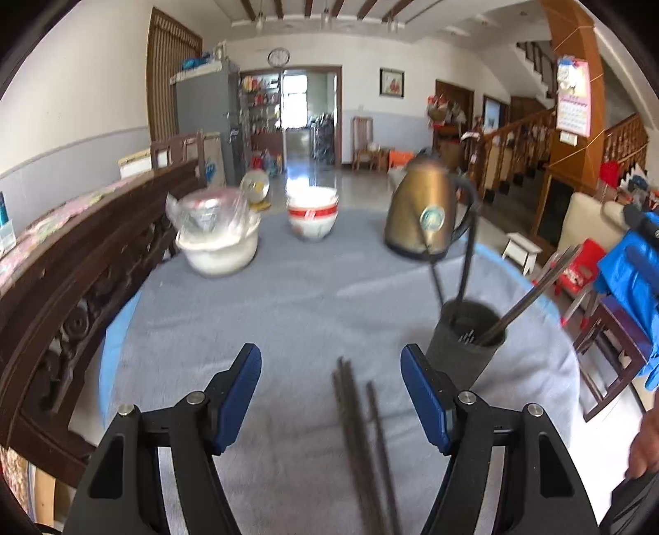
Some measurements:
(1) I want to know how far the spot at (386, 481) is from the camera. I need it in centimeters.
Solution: roughly 18.6 centimeters
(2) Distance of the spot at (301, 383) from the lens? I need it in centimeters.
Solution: roughly 28.9 centimeters
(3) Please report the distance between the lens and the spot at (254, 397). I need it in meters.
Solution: roughly 0.270 meters
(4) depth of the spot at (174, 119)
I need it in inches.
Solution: roughly 76.1 inches
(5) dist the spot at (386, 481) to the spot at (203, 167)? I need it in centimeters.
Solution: roughly 162.4 centimeters
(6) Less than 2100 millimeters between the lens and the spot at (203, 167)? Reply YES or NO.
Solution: YES
